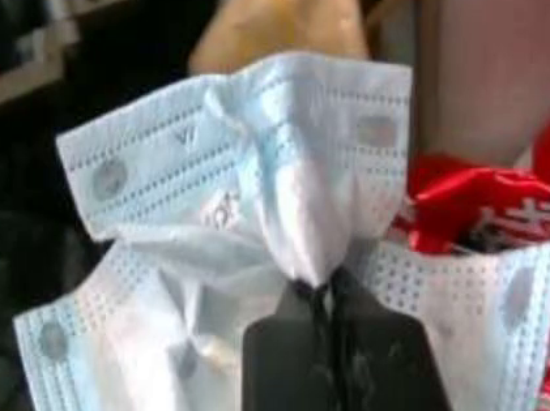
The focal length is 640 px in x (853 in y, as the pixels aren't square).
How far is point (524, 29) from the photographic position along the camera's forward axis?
231 millimetres

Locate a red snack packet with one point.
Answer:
(485, 212)

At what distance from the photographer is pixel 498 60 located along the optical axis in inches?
9.22

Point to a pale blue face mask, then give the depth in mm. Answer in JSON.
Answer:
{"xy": [251, 227], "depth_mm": 137}

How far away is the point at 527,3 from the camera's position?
226 mm

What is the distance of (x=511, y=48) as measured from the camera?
23.3cm

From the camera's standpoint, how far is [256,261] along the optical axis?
0.138m

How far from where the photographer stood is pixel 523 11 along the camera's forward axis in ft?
0.746

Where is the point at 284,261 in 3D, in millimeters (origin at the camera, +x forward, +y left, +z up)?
(133, -2, -9)

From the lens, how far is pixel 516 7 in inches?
8.92

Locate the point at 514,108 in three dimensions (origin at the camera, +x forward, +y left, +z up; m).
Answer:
(0.243, -0.089, 0.026)

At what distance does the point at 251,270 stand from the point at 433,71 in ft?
0.399

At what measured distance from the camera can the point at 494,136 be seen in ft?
0.810
